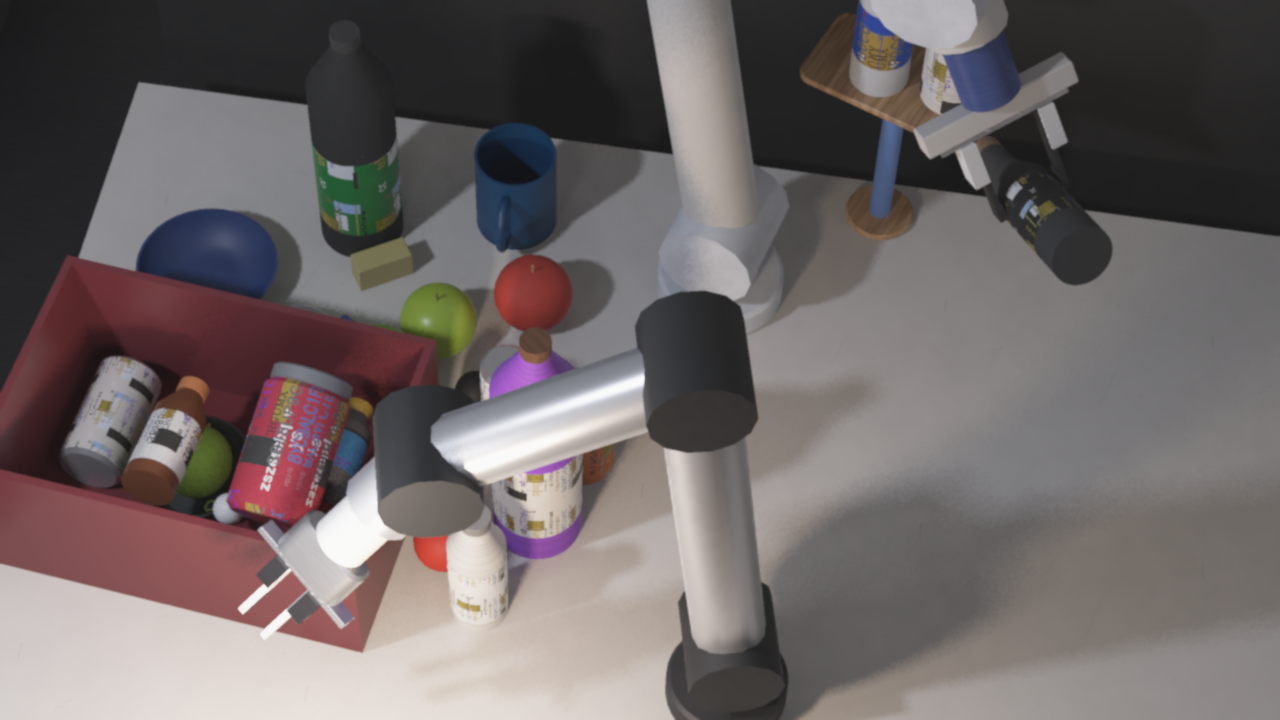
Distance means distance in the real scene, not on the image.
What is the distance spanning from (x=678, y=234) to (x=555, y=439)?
598 millimetres

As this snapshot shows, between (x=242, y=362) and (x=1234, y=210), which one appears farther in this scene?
(x=1234, y=210)

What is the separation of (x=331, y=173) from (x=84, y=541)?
0.468m

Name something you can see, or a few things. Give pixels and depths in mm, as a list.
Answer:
- block (381,264): 2897 mm
- can (110,421): 2735 mm

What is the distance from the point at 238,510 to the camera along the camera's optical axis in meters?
2.594

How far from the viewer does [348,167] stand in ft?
9.241

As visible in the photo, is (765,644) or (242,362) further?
(242,362)

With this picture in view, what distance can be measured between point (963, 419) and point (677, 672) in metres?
0.438

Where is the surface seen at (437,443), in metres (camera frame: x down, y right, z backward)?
(0.069, -0.168, -2.283)

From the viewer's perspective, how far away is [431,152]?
119.24 inches

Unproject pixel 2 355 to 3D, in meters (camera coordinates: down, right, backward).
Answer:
(-0.006, -0.920, -3.983)

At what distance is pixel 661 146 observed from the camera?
3218 millimetres

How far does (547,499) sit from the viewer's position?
2.645 m

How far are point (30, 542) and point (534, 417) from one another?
67.1 cm

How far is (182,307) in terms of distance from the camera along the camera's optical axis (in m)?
2.730

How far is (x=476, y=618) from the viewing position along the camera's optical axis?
2663mm

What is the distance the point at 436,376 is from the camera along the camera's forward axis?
8.915ft
